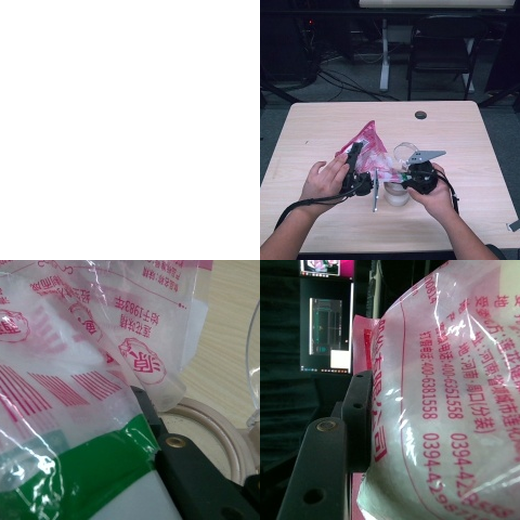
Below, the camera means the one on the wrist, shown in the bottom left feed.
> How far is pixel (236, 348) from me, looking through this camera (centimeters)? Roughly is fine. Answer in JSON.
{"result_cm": 28}
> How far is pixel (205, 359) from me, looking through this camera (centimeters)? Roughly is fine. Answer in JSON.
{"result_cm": 28}
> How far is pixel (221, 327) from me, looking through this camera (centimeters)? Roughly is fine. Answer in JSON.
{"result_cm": 31}
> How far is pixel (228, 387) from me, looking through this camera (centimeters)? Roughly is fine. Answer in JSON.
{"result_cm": 25}
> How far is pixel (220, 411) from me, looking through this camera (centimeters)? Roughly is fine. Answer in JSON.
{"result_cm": 24}
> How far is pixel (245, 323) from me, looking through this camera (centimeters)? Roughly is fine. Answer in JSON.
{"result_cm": 31}
